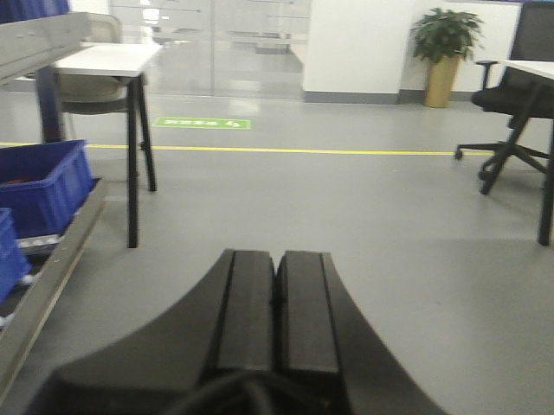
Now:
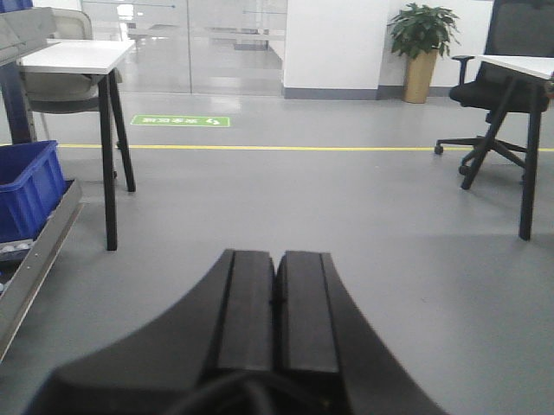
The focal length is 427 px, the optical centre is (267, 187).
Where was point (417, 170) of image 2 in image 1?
[436, 175]
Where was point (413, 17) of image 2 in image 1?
[437, 22]
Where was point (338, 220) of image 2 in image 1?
[355, 223]
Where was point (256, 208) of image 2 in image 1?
[274, 210]
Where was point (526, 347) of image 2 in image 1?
[541, 352]
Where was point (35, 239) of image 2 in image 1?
[62, 235]
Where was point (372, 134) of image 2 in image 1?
[392, 138]
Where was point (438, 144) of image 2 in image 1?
[458, 149]
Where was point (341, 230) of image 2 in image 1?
[357, 233]
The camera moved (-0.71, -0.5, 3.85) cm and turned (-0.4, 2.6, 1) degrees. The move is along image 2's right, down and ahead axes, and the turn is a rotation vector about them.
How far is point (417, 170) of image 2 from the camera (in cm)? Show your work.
Same point in image 1: (436, 175)
Lens distortion: small
With the camera's turn undone = (436, 175) rotated by (0.4, -2.6, -1) degrees = (414, 170)
Parallax in x = 414 - 417 = -3 px, too small to triangulate
Depth by eye ≈ 266.5 cm
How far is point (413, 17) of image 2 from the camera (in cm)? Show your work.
Same point in image 1: (437, 22)
Lens distortion: small
With the camera's turn undone = (437, 22) rotated by (0.4, -2.6, -1) degrees = (412, 19)
Parallax in y = 19 - 17 = 2 px, too small to triangulate
Depth by eye ≈ 400.7 cm
